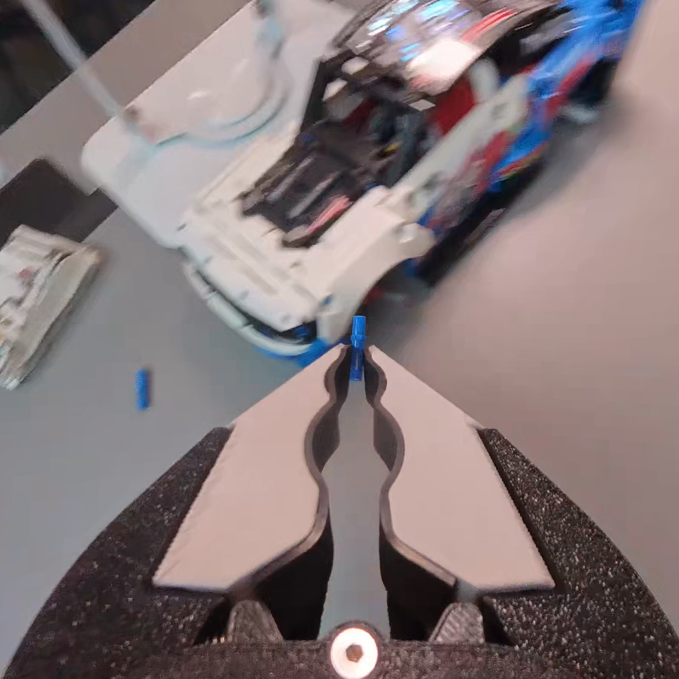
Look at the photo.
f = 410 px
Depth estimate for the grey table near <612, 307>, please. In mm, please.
194 mm.
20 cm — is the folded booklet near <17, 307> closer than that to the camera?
No.
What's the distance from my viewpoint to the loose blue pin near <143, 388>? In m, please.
0.240 m.
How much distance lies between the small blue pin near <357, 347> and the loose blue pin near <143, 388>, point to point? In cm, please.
15.6 cm.
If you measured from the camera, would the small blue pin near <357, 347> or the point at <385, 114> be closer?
The small blue pin near <357, 347>.
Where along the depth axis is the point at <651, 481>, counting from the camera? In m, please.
0.155 m.
